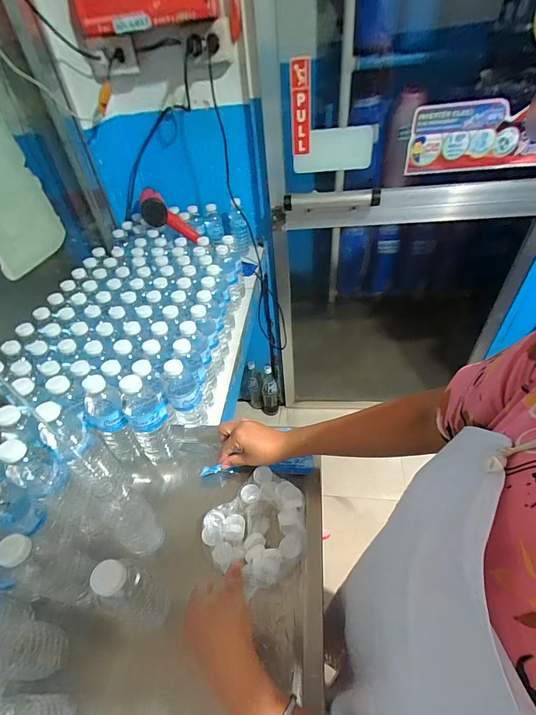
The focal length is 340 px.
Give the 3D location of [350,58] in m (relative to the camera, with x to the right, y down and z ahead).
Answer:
(0.350, -1.198, 1.678)

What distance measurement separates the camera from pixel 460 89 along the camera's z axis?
2.00 m

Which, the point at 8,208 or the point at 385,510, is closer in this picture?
the point at 8,208

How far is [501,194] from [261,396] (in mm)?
1219

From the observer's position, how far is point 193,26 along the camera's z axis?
99.2cm

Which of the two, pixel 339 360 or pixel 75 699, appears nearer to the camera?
pixel 75 699

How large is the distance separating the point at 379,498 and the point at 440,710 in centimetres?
135.2

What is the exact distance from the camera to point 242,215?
120.9cm

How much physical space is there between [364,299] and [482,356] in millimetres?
1097

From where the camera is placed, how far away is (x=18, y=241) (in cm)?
78.6

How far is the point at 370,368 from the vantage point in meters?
2.10

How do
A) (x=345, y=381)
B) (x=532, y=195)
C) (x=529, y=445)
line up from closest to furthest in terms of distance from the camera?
1. (x=529, y=445)
2. (x=532, y=195)
3. (x=345, y=381)

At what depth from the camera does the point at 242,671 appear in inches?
9.61

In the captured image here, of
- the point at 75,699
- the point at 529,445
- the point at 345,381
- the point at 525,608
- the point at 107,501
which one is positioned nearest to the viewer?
the point at 525,608

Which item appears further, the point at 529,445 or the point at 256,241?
the point at 256,241

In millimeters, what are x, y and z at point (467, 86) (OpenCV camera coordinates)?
(1024, -1323, 2013)

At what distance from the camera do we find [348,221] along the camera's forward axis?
1204 millimetres

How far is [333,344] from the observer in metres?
2.11

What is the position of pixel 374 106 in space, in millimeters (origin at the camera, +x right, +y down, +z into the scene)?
(500, -1110, 1818)

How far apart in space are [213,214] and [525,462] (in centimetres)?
115.2

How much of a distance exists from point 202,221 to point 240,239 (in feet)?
0.45

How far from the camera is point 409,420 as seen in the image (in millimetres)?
437

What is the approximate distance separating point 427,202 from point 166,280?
856 millimetres
